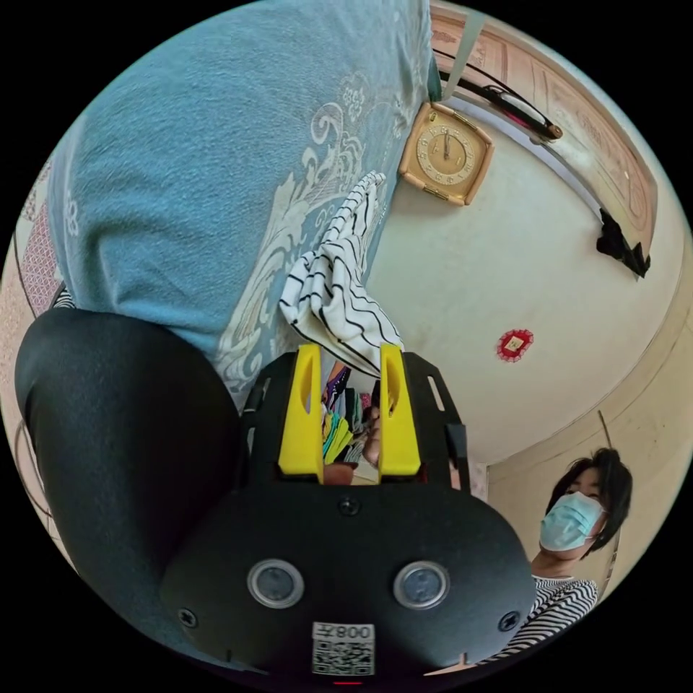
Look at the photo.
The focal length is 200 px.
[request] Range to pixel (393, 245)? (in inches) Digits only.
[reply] 53.7
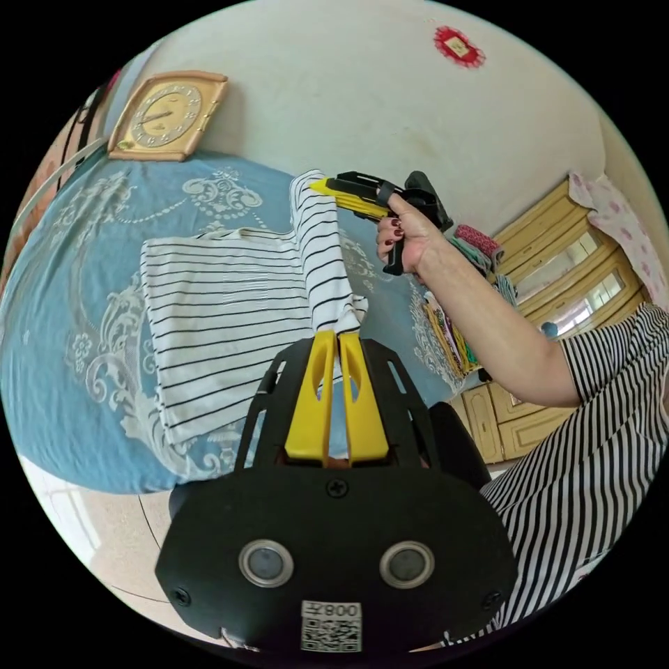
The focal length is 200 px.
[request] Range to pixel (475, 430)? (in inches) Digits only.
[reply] 83.8
